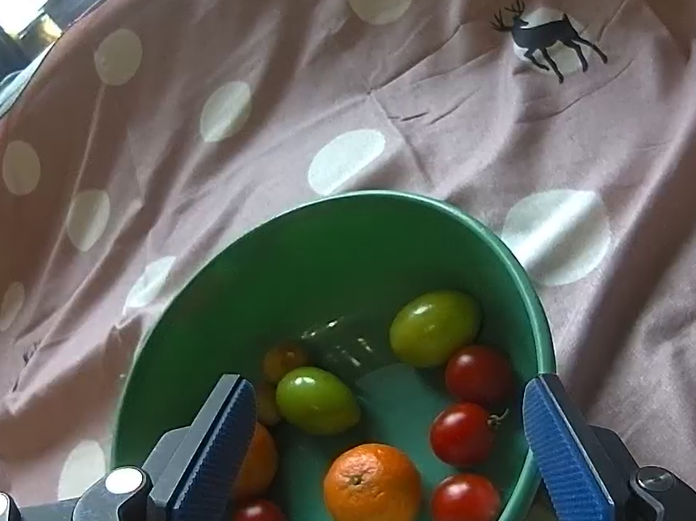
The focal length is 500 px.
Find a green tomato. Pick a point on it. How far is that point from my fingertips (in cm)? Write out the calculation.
Where the fingertips would meet: at (398, 390), depth ≈ 12.9 cm
Green tomato: at (438, 323), depth ≈ 22.9 cm
Forward = object depth - fingertip depth = 22.9 - 12.9 = 10.0 cm
Right of the fingertips ≈ 1.9 cm
Down from the fingertips ≈ -0.4 cm
Total distance = sqrt(forward^2 + right^2 + down^2) = sqrt(10.0^2 + 1.9^2 + (-0.4)^2) = 10.2 cm
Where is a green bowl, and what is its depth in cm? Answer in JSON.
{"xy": [325, 276], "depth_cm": 26.6}
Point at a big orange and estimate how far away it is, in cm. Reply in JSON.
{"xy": [371, 483], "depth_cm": 18.8}
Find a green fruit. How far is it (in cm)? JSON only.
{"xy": [312, 399], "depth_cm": 23.4}
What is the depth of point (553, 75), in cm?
35.9
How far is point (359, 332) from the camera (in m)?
0.27
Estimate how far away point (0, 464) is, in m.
0.33
